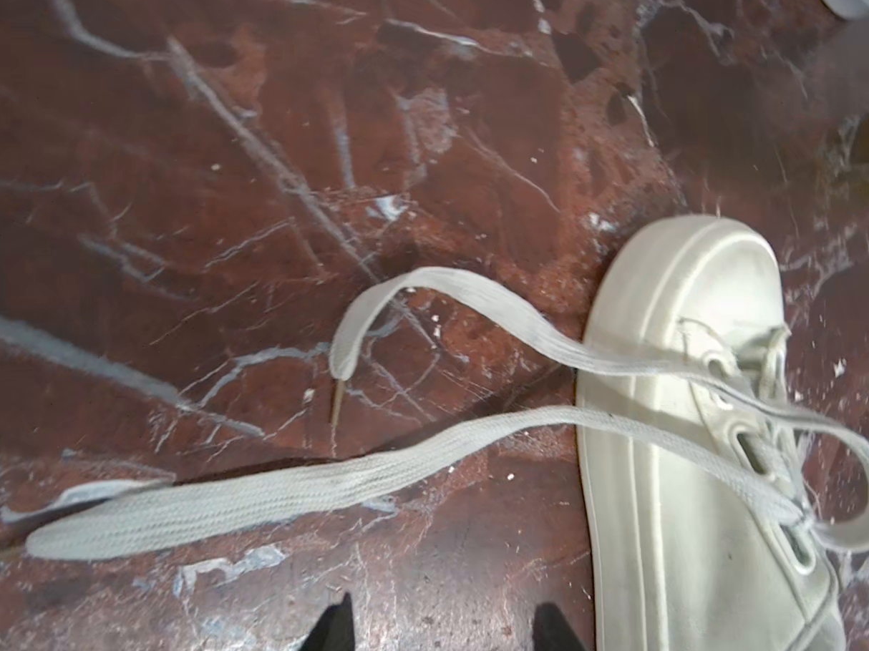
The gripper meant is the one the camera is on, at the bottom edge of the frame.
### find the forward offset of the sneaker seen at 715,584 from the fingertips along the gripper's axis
Close to 7.2 centimetres.

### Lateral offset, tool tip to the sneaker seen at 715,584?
Best guess: 11.1 centimetres right.

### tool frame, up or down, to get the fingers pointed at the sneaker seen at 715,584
You'd move down.

